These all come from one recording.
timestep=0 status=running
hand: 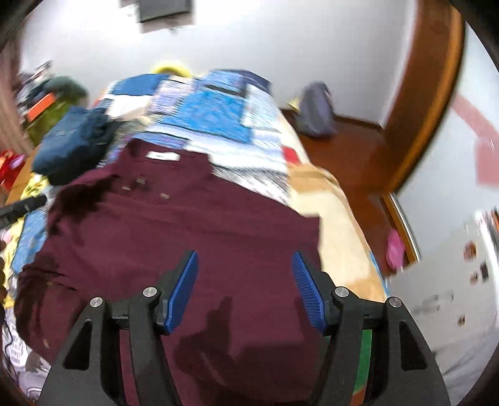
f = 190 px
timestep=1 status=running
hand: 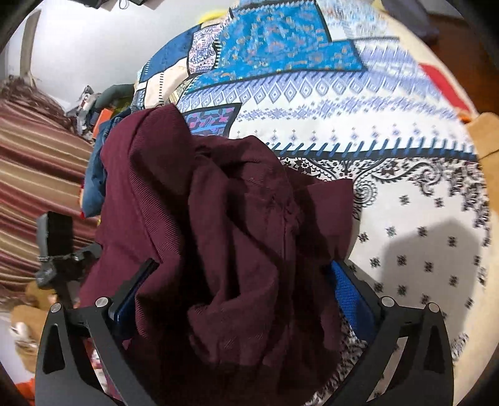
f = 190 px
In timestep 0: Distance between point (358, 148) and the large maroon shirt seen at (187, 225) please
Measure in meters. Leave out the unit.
1.555
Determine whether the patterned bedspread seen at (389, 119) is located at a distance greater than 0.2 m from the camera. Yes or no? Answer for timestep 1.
no
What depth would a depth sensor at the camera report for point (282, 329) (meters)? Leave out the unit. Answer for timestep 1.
0.075
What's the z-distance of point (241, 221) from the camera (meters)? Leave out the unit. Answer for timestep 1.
0.096
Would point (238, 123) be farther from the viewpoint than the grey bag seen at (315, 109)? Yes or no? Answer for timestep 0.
no
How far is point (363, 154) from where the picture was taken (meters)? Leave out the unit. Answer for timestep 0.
1.291
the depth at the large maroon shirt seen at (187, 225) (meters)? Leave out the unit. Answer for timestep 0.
0.276
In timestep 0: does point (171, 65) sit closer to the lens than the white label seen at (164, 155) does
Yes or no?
no
